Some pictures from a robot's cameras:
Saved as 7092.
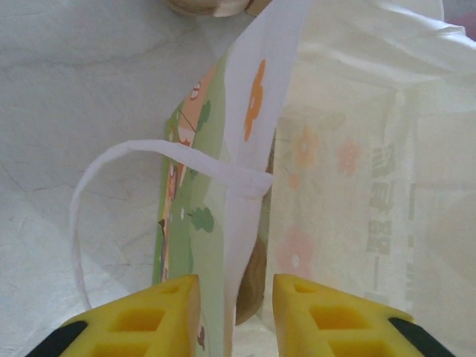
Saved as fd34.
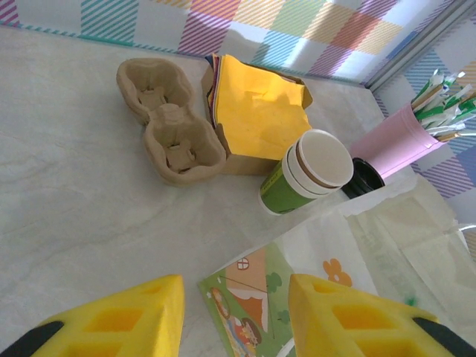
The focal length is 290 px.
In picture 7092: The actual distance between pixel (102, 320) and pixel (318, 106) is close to 213 millimetres.
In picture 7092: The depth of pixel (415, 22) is 128 millimetres.
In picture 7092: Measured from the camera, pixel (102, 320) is 64 millimetres away.
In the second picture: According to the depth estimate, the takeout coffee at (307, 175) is 376 millimetres from the camera.
